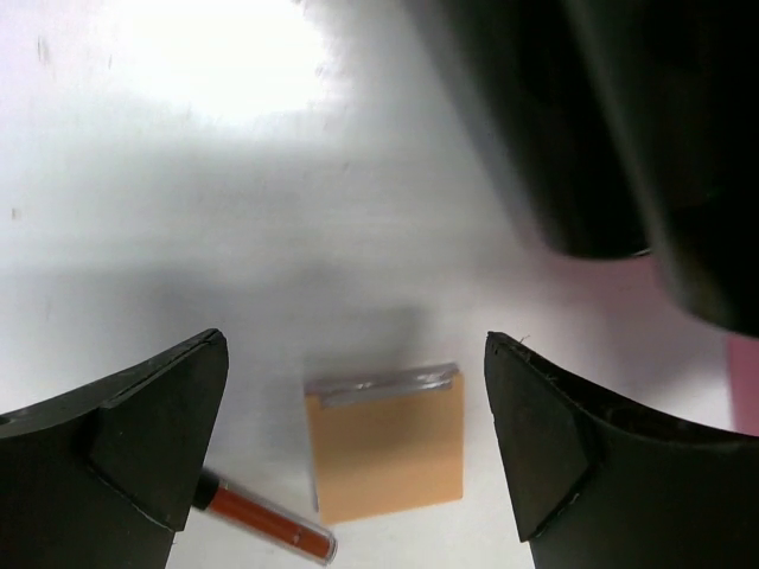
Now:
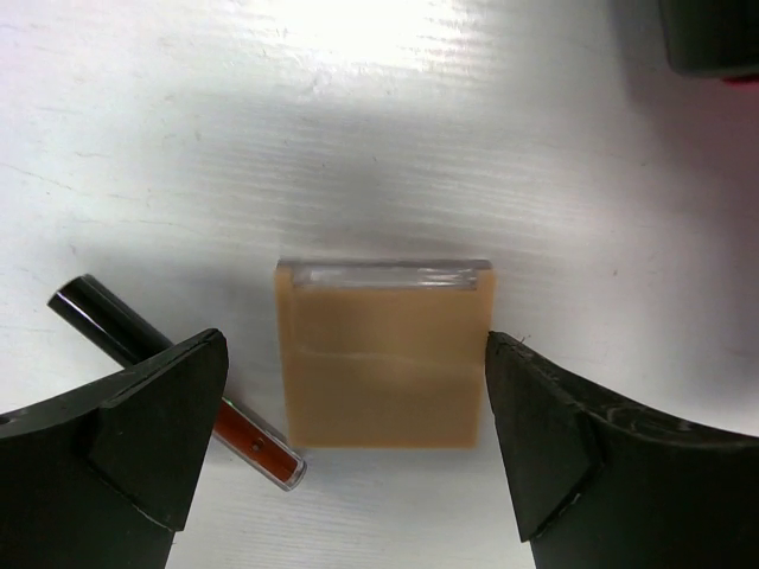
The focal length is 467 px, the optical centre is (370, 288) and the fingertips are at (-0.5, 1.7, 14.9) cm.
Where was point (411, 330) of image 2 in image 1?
[410, 425]
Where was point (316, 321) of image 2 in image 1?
[338, 432]
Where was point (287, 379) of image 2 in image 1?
[317, 480]
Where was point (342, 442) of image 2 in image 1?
[364, 516]
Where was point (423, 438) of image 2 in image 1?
[425, 500]
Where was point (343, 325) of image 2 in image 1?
[359, 431]
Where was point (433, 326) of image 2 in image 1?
[426, 419]
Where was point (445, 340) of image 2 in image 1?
[435, 428]
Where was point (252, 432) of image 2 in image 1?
[292, 526]
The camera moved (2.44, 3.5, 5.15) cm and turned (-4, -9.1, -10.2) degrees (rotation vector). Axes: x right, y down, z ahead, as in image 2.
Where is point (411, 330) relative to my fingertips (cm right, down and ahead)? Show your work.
Same point in image 1: (410, 425)
Lens distortion: small
With the camera's turn undone = (410, 425) rotated by (4, 9.1, 10.2) degrees = (462, 404)
Shift in y = 404 − 330 = 74 px
Pixels from centre = 404 − 288 = 116 px
Depth = (focal length × move down − pixels from centre × move ahead) / shift = (467 × 3.5 − 116 × 5.15) / 74 = (1634.5 − 597.4) / 74 = 1037.1 / 74 = 14.0 cm
Right of the camera = (x − centre x) × depth / focal length = (411 − 370) × 14.0 / 467 = 1.2 cm
Down from the camera = (y − centre y) × depth / focal length = (330 − 288) × 14.0 / 467 = 1.3 cm
From the fingertips = (right, down, depth) − fingertips = (1.2, 1.3, 14.0) − (-0.5, 1.7, 14.9) = (1.7, -0.4, -0.9) cm
If I closed now, would that point be between the fingertips? maybe
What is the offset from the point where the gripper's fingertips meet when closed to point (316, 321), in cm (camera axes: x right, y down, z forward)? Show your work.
Same point in image 1: (338, 432)
Lens distortion: small
With the camera's turn undone = (338, 432) rotated by (4, 9.1, 10.2) degrees = (390, 396)
Shift in y = 396 − 321 = 75 px
Pixels from centre = 396 − 288 = 108 px
Depth = (focal length × move down − pixels from centre × move ahead) / shift = (467 × 3.5 − 108 × 5.15) / 75 = (1634.5 − 556.2) / 75 = 1078.3 / 75 = 14.4 cm
Right of the camera = (x − centre x) × depth / focal length = (316 − 370) × 14.4 / 467 = -1.7 cm
Down from the camera = (y − centre y) × depth / focal length = (321 − 288) × 14.4 / 467 = 1.0 cm
From the fingertips = (right, down, depth) − fingertips = (-1.7, 1.0, 14.4) − (-0.5, 1.7, 14.9) = (-1.2, -0.7, -0.5) cm
If I closed now, would that point be between the fingertips? yes
